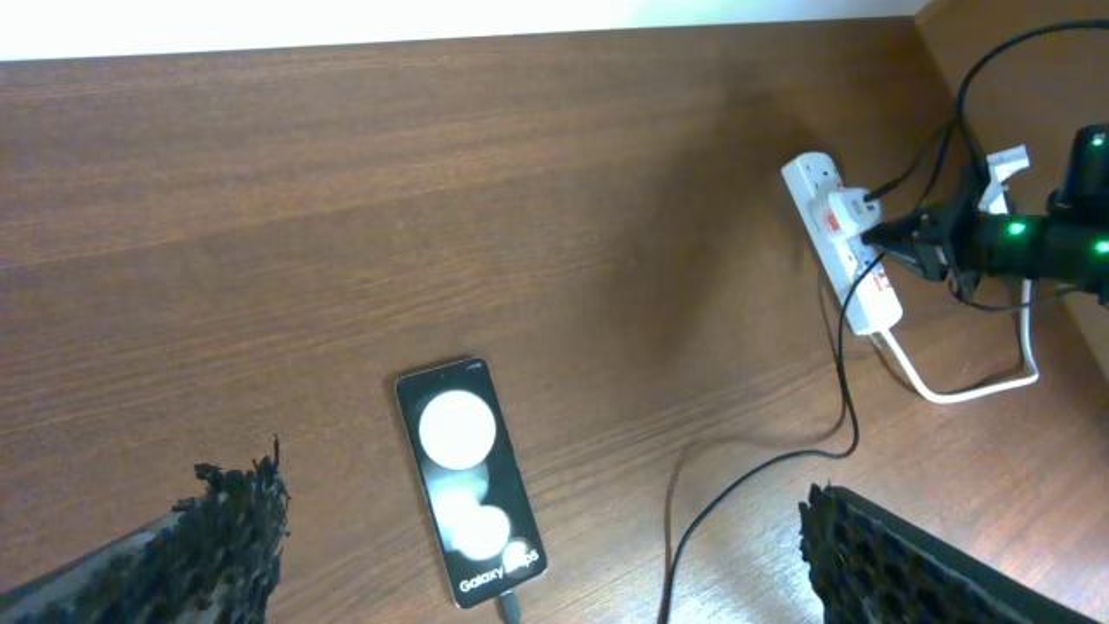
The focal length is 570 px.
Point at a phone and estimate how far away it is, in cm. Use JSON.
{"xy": [491, 545], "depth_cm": 39.8}
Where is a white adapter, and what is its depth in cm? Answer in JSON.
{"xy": [837, 215], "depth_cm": 56.8}
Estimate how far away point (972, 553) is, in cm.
57.9
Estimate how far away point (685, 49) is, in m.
0.63
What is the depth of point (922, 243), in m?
0.52
